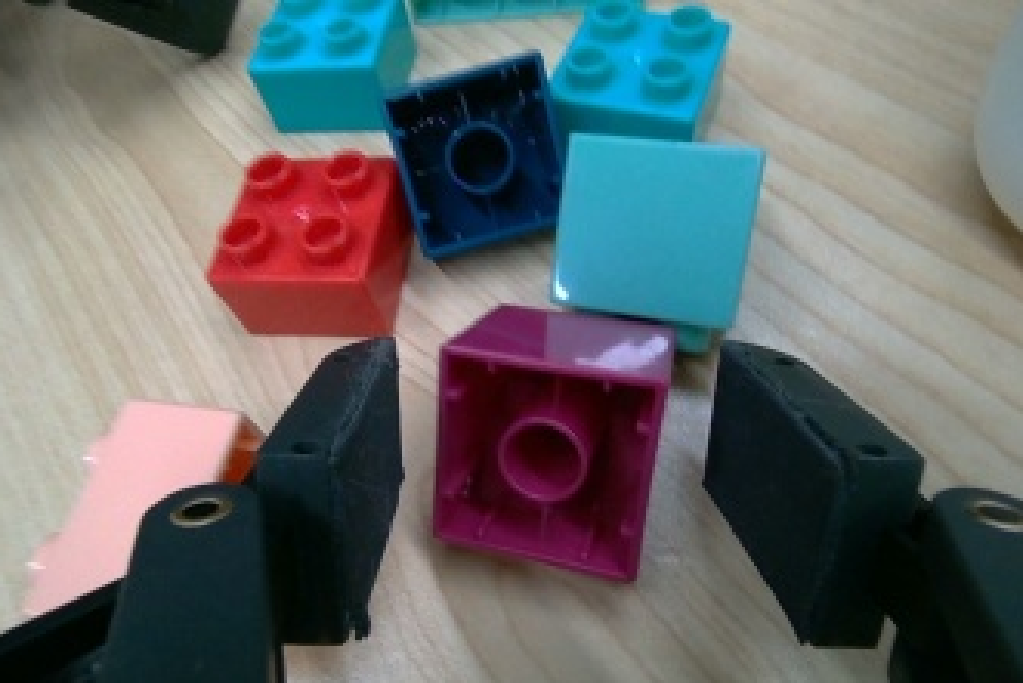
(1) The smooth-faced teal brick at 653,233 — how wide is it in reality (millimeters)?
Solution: 31 mm
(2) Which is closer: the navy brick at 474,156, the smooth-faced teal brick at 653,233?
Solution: the smooth-faced teal brick
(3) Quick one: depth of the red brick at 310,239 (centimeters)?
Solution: 12.3 cm
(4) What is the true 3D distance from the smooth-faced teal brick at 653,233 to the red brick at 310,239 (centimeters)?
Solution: 6.1 cm
